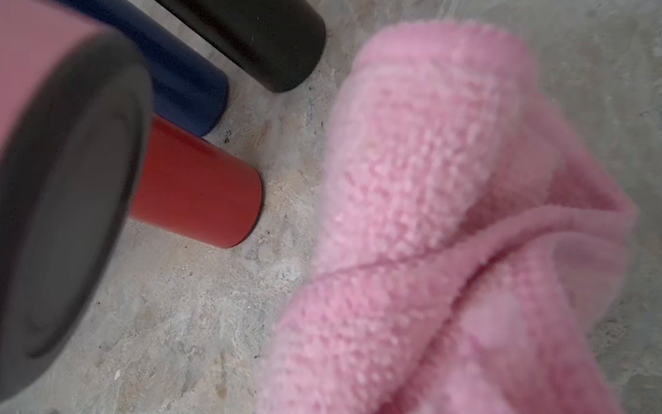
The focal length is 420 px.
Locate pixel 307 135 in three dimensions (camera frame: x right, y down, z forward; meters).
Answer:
(-0.019, -0.047, 0.304)

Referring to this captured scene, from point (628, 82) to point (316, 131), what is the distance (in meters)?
0.177

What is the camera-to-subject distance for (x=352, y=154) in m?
0.064

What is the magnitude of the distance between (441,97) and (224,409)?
273 millimetres

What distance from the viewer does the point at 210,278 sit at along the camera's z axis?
1.052ft

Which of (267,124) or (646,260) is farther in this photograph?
(267,124)

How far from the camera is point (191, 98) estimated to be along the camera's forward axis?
0.350 meters

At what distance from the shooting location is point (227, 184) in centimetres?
28.8

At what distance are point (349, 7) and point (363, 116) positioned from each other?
0.919 feet

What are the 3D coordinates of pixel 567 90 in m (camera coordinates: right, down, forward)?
(0.112, -0.051, 0.208)

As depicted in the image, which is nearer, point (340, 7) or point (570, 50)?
point (570, 50)

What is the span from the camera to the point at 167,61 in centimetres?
32.7

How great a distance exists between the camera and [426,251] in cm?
6.0

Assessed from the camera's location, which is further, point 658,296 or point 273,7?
point 273,7

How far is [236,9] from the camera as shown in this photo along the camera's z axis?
0.886 feet

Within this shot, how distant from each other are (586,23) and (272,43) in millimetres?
185

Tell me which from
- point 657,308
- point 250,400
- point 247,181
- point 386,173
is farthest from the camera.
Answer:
point 247,181

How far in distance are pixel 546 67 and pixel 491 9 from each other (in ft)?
0.164

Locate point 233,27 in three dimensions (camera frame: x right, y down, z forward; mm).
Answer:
(-66, -109, 278)

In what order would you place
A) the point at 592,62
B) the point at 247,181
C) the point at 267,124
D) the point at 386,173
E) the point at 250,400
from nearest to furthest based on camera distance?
the point at 386,173 → the point at 592,62 → the point at 250,400 → the point at 247,181 → the point at 267,124

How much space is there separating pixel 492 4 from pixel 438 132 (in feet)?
0.726

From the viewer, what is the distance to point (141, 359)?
1.130 feet

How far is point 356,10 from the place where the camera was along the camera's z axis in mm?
309
